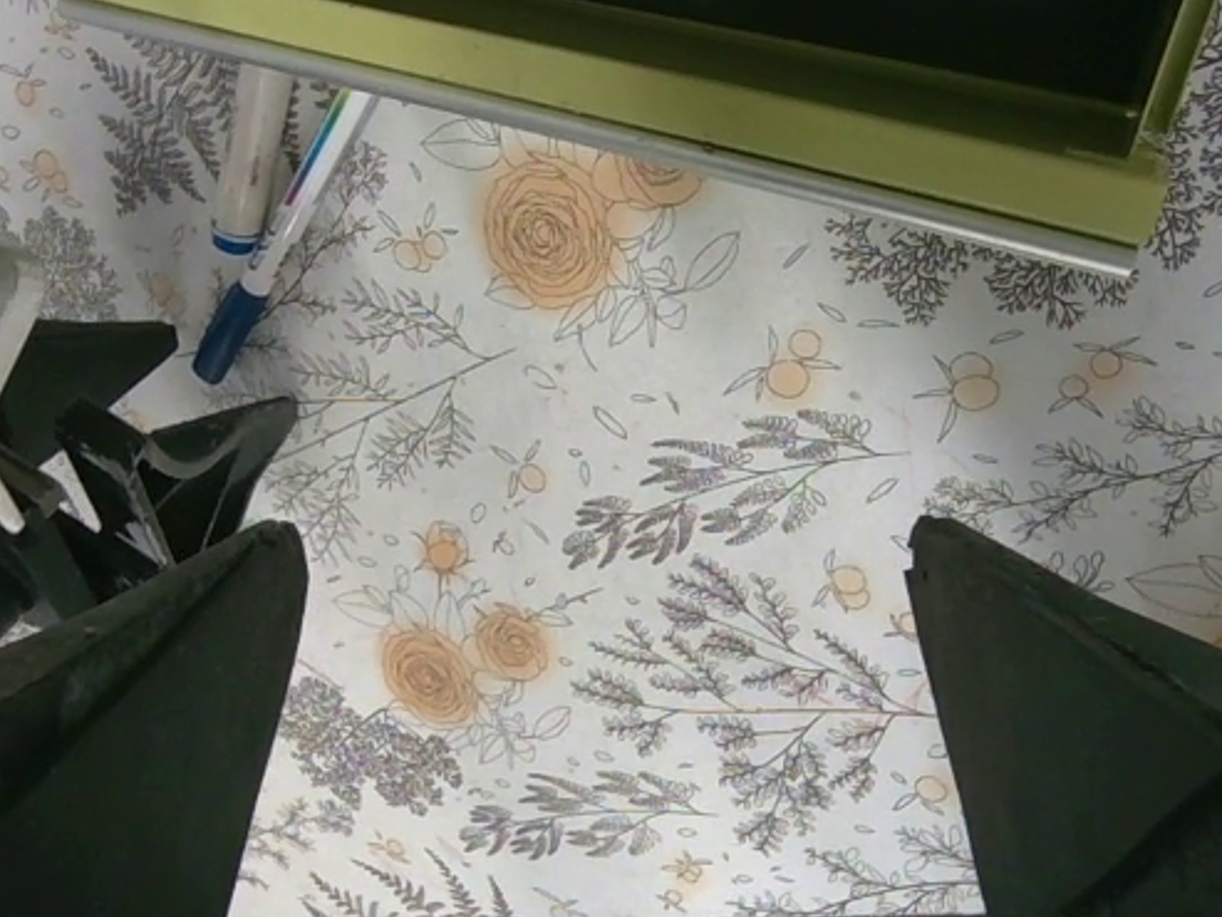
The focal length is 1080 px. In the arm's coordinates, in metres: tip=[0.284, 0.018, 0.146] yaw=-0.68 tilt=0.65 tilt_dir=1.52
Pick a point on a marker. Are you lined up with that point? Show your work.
Marker: pixel (239, 315)
Going straight down, the gripper lands at: (844, 295)
Gap right in the image ≈ -0.192 m
Gap up in the image ≈ -0.023 m
Image right, in the arm's axes = (cos(yaw), sin(yaw)) = (cos(-0.68), sin(-0.68)) = (0.778, -0.629)
Image up, in the arm's axes = (-sin(yaw), cos(yaw)) = (0.629, 0.778)
Move = gap right × image right + gap up × image up = -0.192 × (0.778, -0.629) + (-0.023) × (0.629, 0.778) = (-0.164, 0.103) m
New position = tip + move = (0.284, 0.018) + (-0.164, 0.103) = (0.120, 0.121) m
Distance to move = √((-0.164)² + 0.103²) = 0.194 m
Lined up (within 0.02 m)? 0.194 ≥ 0.02, so no
